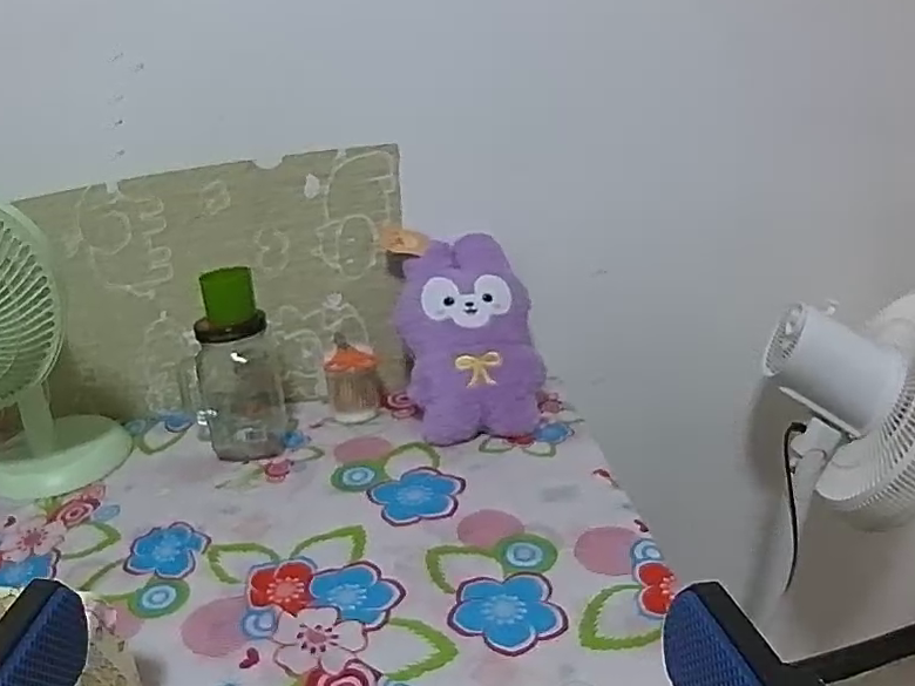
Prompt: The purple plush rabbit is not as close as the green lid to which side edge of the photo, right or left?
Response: left

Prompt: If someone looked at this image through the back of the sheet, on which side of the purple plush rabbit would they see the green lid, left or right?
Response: right

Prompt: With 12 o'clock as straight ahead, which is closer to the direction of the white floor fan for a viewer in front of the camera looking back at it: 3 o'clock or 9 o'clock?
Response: 9 o'clock

